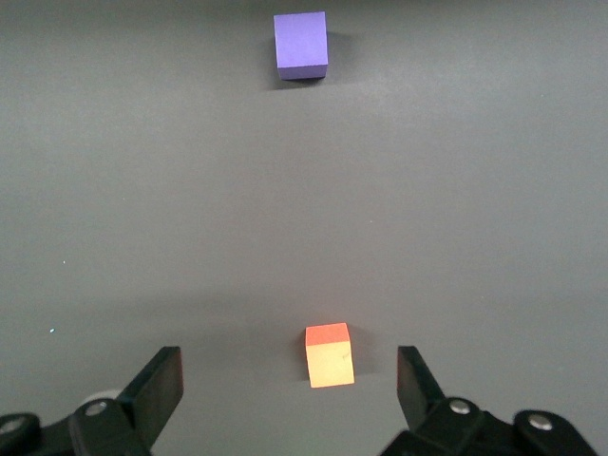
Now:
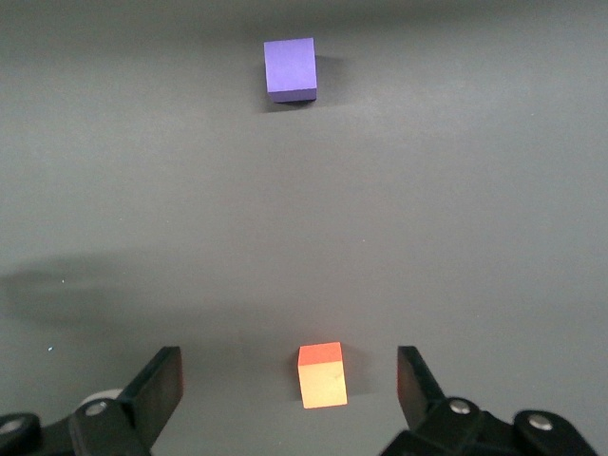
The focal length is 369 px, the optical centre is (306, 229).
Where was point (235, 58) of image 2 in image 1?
[242, 32]
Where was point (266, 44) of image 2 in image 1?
[276, 17]
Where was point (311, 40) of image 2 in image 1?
[322, 14]
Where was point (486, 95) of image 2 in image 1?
[497, 75]
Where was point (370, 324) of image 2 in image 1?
[376, 305]
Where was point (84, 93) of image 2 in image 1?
[83, 67]
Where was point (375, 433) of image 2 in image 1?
[380, 412]
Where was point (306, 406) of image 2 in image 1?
[313, 385]
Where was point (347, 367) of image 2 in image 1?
[354, 347]
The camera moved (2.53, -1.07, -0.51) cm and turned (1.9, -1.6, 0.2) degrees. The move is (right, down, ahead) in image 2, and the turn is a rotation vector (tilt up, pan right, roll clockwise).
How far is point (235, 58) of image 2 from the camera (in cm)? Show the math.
Same point in image 1: (242, 32)
Lens distortion: small
Without the rotation = (242, 32) rotated by (-1.9, 1.6, -0.2) degrees = (253, 48)
Disparity in x = 253 − 235 = 18 px
Pixels from centre = 253 − 306 = -53 px
Depth = (focal length × move right − pixels from centre × move ahead) ÷ disparity = (369 × 2.53 − (-53) × (-0.51)) ÷ 18 = (933.57 − 27.03) ÷ 18 = 906.54 ÷ 18 = 50.4 cm
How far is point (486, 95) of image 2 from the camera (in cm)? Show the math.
Same point in image 1: (497, 75)
Lens distortion: small
Without the rotation = (497, 75) rotated by (-1.9, 1.6, -0.2) degrees = (507, 86)
Disparity in x = 507 − 486 = 21 px
Pixels from centre = 507 − 306 = 201 px
Depth = (focal length × move right − pixels from centre × move ahead) ÷ disparity = (369 × 2.53 − 201 × (-0.51)) ÷ 21 = (933.57 − (-102.51)) ÷ 21 = 1036.08 ÷ 21 = 49.3 cm
